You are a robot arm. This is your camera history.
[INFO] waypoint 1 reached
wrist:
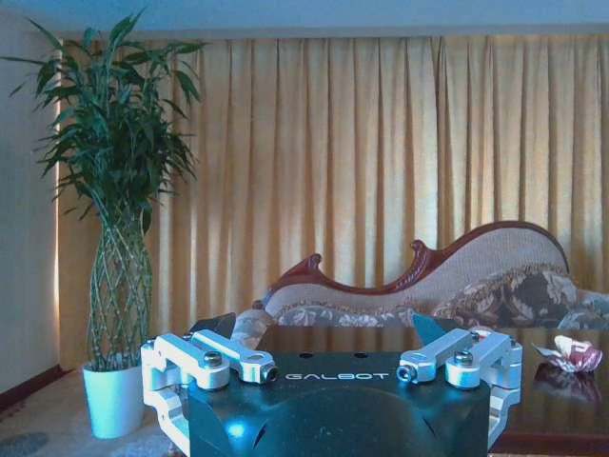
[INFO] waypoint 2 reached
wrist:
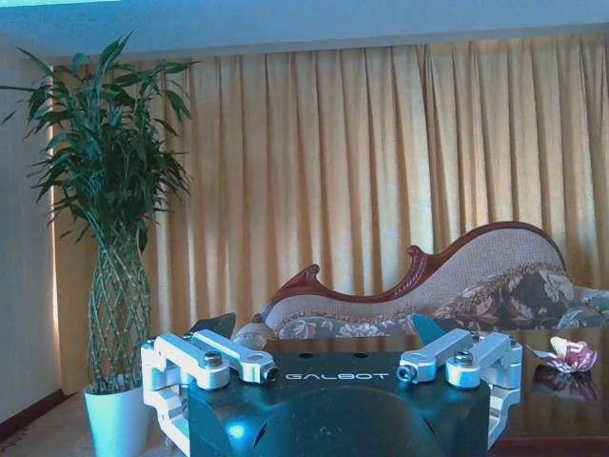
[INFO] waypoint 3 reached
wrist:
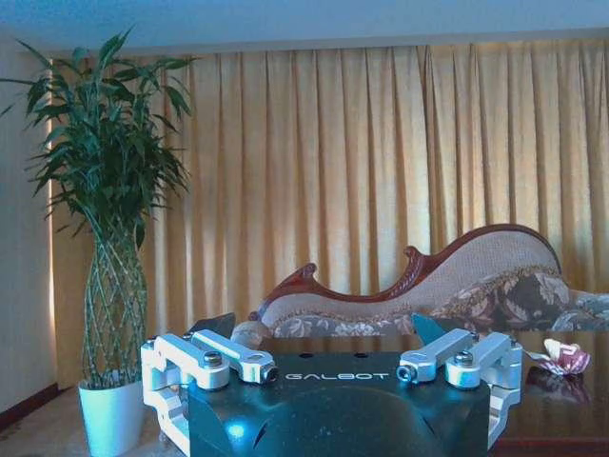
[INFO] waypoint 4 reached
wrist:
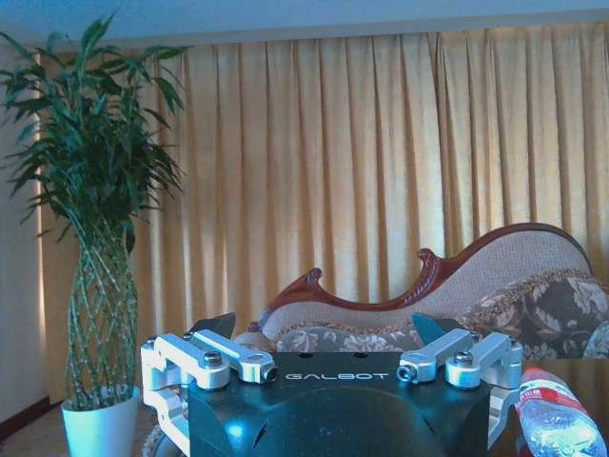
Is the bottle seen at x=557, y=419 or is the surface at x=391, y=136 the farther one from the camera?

the surface at x=391, y=136

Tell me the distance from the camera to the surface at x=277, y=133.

2.44 meters

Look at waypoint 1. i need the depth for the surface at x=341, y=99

2.57 meters

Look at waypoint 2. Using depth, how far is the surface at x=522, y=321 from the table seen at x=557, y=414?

1.41 meters

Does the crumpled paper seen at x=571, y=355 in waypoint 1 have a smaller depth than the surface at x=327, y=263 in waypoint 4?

yes

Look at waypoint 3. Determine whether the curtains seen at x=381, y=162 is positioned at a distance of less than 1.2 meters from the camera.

no

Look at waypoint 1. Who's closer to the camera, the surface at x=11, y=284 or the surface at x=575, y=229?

the surface at x=11, y=284

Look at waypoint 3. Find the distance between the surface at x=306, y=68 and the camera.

2.62 meters

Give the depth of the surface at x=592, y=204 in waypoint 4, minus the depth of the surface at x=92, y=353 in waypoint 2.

0.52 meters

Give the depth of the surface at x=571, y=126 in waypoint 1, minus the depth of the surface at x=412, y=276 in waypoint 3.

0.49 meters

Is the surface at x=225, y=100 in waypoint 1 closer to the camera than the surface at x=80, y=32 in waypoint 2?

no

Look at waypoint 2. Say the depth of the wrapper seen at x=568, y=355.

0.61 meters

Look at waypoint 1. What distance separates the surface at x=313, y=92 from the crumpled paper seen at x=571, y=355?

2.32 meters

